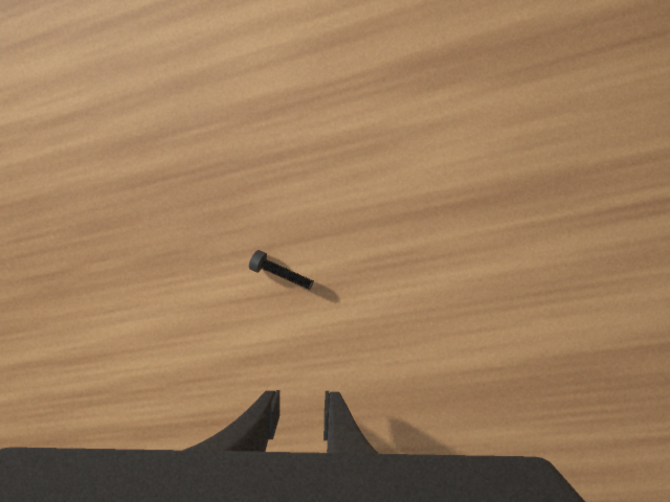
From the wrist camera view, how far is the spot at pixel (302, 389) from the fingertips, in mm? about 15 mm
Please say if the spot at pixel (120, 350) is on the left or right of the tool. left
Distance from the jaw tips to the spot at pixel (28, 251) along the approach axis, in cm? about 3.1 cm
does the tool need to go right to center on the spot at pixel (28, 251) no
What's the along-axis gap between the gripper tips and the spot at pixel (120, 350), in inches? about 1.1 in
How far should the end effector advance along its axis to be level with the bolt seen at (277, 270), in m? about 0.006 m
